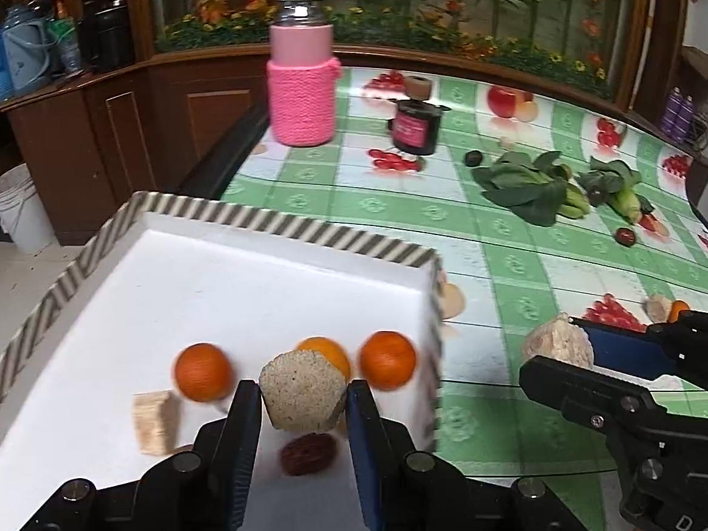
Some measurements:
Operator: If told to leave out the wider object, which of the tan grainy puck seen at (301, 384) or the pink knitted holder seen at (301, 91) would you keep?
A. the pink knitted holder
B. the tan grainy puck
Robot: B.
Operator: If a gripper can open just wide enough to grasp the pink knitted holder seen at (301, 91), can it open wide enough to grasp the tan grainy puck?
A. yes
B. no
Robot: A.
